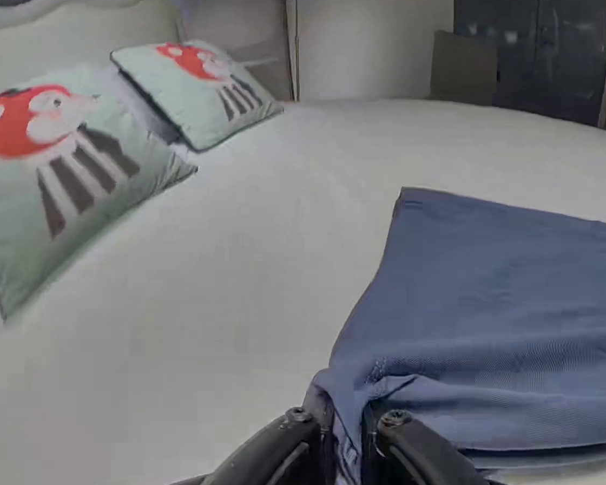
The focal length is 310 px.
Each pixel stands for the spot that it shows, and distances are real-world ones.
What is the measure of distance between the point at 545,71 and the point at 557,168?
2410 mm

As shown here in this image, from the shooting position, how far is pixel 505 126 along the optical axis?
0.68m

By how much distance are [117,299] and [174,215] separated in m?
0.17

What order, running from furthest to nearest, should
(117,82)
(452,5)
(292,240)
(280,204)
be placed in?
1. (452,5)
2. (117,82)
3. (280,204)
4. (292,240)

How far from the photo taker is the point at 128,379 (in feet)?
0.66

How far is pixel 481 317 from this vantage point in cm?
18.0

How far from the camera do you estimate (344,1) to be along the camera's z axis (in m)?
2.00

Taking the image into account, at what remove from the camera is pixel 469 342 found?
162 millimetres

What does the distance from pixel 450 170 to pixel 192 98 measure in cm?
63.0

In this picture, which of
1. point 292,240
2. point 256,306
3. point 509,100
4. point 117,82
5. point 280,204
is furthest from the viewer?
point 509,100

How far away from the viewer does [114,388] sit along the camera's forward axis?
7.64 inches

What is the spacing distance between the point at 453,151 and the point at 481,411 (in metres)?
0.50

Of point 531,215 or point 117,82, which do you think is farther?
point 117,82

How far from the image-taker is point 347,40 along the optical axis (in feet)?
7.12

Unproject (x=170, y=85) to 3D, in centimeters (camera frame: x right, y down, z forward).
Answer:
(-34.8, -39.9, 68.6)

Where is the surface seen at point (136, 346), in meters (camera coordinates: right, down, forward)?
(-0.143, 0.082, 0.228)

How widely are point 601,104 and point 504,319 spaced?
10.423ft

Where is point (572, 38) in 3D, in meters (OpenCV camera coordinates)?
(2.097, -1.804, 1.496)

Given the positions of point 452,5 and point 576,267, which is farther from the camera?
point 452,5

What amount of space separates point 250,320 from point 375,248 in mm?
136

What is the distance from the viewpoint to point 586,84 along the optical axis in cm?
164.4

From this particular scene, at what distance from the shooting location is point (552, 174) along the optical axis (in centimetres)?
40.3

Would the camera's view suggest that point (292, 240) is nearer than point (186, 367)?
No
